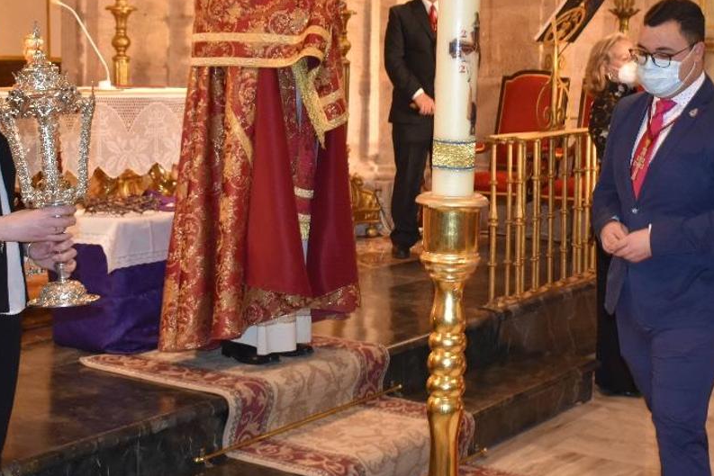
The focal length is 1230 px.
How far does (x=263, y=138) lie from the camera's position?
4517 mm

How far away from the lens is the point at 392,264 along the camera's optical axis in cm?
702

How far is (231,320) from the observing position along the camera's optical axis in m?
4.51

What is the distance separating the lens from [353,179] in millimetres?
8200

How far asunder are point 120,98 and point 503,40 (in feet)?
14.2

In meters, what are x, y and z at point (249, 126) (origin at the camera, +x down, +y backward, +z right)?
(-0.41, -4.53, -0.39)

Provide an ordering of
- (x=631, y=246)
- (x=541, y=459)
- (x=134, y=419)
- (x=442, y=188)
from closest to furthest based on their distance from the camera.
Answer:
(x=442, y=188) < (x=631, y=246) < (x=134, y=419) < (x=541, y=459)

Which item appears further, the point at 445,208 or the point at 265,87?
the point at 265,87

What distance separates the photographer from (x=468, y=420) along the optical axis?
15.9 feet

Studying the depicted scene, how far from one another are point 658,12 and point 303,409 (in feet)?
6.78

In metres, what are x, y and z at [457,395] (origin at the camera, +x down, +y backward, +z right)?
(0.29, -2.31, 0.19)

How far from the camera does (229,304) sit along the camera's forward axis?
14.8 feet

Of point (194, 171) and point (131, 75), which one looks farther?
point (131, 75)

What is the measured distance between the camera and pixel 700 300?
335cm

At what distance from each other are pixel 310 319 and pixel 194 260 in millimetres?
560

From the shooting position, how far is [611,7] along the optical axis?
857 cm

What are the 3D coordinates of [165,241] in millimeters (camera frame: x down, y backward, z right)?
(13, -5065, -776)

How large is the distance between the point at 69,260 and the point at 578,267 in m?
4.17

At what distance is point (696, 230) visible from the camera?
3.25 metres

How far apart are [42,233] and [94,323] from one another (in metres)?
2.42

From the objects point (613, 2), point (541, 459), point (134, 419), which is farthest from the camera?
point (613, 2)

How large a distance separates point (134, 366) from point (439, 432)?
2.57 metres

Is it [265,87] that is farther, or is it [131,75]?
[131,75]
